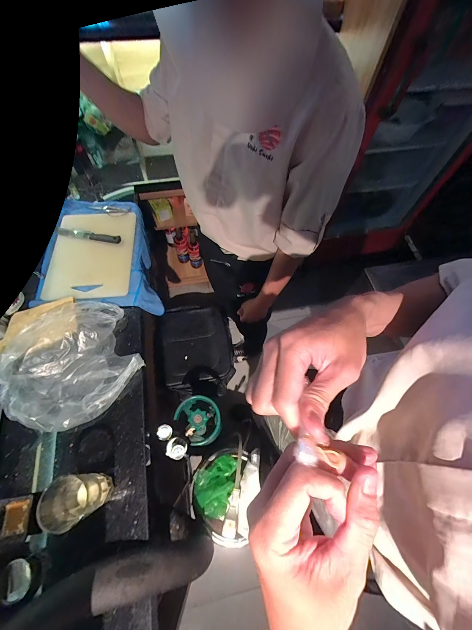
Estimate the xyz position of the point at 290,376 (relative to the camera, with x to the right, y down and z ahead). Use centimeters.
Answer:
(4.1, 4.6, 18.9)

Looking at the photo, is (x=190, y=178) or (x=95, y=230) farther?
(x=95, y=230)

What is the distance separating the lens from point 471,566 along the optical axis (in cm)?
16.8

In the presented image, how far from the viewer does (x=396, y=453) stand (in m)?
0.257

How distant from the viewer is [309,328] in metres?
0.201

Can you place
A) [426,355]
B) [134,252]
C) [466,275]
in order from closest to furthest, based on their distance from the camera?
[426,355] < [466,275] < [134,252]

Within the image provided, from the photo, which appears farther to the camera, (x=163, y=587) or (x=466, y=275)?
(x=163, y=587)

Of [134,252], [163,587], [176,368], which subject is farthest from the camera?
[176,368]

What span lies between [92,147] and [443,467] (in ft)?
5.108

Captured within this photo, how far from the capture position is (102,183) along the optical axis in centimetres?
114.4

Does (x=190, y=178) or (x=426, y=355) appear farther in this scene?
(x=190, y=178)

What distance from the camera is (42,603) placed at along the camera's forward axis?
43.3cm

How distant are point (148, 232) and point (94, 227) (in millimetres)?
648

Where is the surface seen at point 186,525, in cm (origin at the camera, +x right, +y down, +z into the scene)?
(-13.6, 57.6, 69.2)

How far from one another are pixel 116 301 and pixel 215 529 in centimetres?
75.6

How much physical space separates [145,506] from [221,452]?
0.313 metres

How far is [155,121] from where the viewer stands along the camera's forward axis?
603 millimetres

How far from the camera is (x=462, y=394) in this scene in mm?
194

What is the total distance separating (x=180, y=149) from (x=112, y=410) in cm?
63.1

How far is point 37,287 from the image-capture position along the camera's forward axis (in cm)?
74.2

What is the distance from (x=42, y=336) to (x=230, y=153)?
0.611 m

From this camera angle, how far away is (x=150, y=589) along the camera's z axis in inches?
18.23

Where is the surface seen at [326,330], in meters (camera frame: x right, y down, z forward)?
(0.072, 0.013, 0.202)
